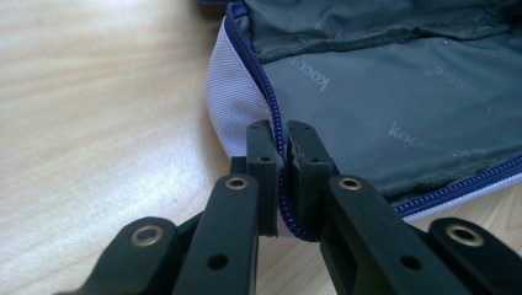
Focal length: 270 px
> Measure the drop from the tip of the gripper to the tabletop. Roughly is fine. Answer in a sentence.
The fingertips are 4 cm off the tabletop.
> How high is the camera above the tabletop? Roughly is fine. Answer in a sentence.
The camera is 14 cm above the tabletop.
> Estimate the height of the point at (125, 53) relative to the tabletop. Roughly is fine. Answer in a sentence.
The point at (125, 53) is 0 cm above the tabletop.
